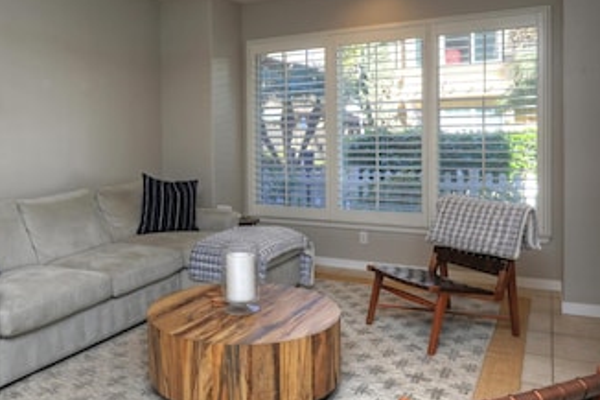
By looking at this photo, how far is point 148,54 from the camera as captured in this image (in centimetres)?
533

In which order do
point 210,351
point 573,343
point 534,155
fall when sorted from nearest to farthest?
point 210,351, point 573,343, point 534,155

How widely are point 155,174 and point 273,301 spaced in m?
2.81

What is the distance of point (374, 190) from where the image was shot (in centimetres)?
542

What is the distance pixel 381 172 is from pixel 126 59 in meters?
2.61

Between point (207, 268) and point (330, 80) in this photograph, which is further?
point (330, 80)

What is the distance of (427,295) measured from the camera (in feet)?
15.4

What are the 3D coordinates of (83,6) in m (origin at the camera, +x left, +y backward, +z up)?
(1.84, -4.47, 1.65)

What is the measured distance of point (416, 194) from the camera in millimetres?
5253

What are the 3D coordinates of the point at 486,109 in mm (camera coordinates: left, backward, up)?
(-1526, -4939, 773)

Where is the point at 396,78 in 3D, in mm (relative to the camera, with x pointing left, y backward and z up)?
(-849, -5209, 1114)

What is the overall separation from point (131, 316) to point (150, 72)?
265 cm

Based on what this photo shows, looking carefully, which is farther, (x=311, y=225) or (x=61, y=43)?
(x=311, y=225)

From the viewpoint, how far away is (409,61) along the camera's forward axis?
16.9ft

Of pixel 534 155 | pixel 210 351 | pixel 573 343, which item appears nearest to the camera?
pixel 210 351

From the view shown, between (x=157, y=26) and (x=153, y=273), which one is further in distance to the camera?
(x=157, y=26)

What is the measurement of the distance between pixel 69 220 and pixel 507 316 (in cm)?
319

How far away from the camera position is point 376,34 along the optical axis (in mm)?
5238

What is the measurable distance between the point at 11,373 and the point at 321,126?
3557mm

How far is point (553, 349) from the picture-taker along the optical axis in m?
3.72

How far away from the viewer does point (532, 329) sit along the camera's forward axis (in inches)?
160

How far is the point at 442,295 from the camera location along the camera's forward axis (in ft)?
11.8

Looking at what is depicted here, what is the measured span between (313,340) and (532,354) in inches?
62.8
